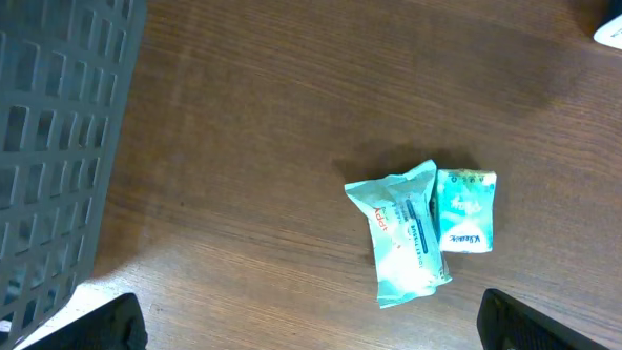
To aim the arm at the grey basket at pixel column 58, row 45, jog it 16cm left and 6cm up.
The Euclidean distance from the gripper fingertips to the unscanned teal wipes packet at pixel column 392, row 198 is 23cm.
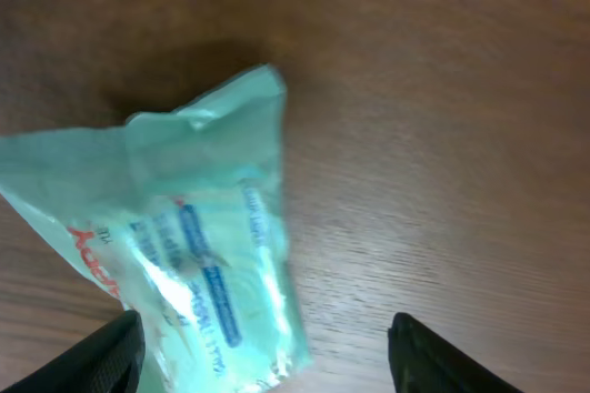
To aim the arm at the pale green packet, jog it 3cm left and 3cm up.
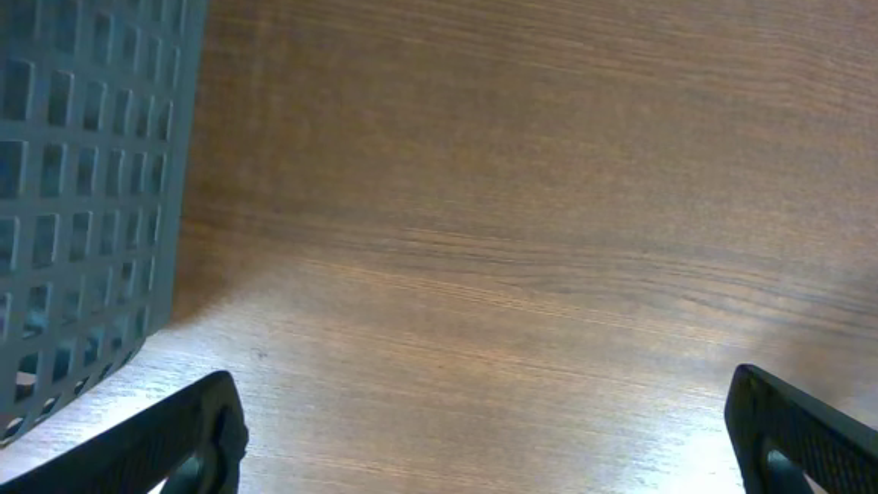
To aim the arm at the grey basket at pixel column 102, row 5, jog it 21cm left and 6cm up.
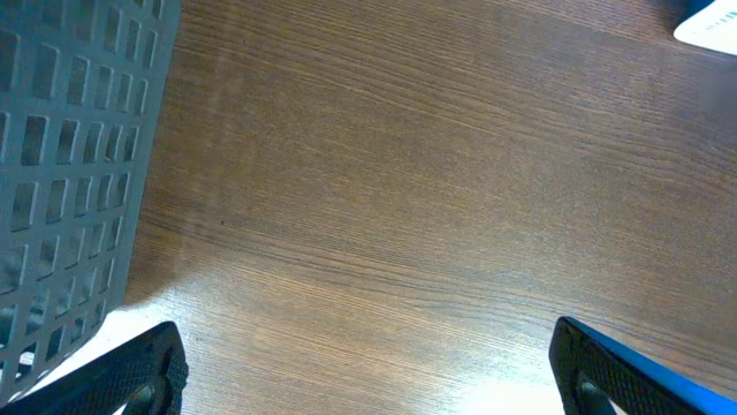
To aim the arm at the grey basket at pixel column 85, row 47, jog it 17cm left and 6cm up.
